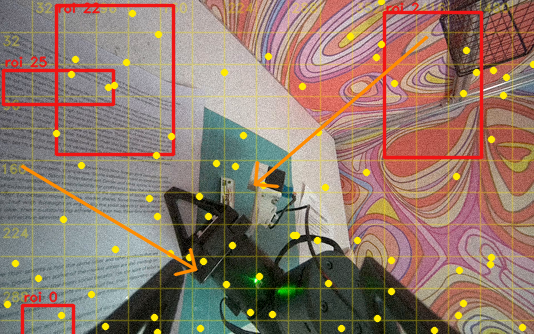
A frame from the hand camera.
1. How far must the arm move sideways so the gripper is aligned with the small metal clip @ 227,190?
Left by 6.5cm
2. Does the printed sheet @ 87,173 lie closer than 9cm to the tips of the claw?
No
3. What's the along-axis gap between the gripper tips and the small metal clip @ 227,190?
19.7cm
